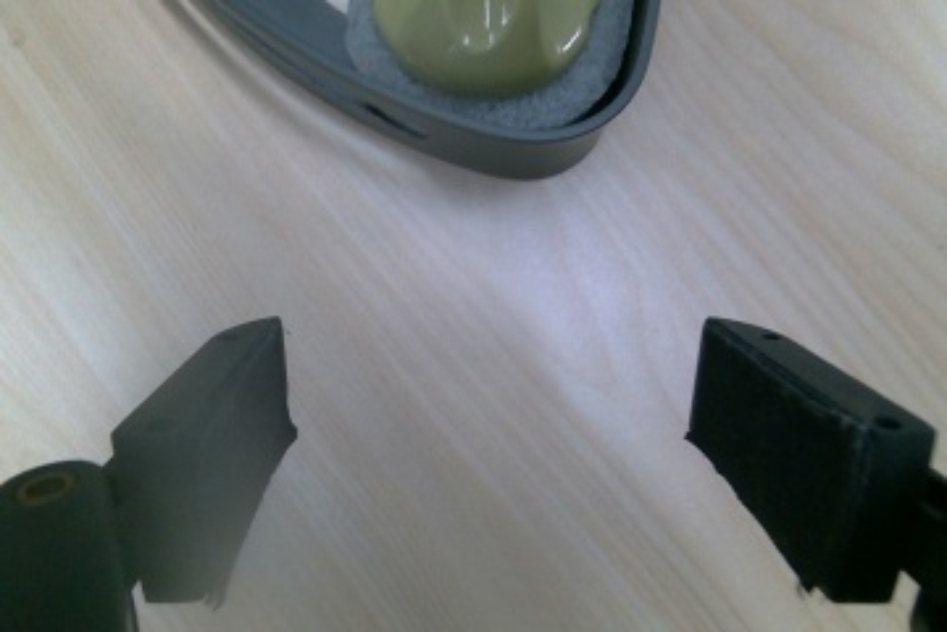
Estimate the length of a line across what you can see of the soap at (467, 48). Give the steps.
Physical size ≈ 5.0 cm
Opposite edges: (390, 48), (582, 48)
Apparent size = 582 - 390 = 192 px
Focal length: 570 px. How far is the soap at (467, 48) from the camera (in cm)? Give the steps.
Depth = focal length · physical size / apparent size = 570 · 5.0 / 192 = 14.8 cm
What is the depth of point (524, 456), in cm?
18.3
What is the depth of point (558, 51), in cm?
14.5
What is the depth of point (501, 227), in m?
0.18
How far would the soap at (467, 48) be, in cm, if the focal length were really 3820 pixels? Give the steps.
Depth = focal length · physical size / apparent size = 3820 · 5.0 / 192 = 99.5 cm
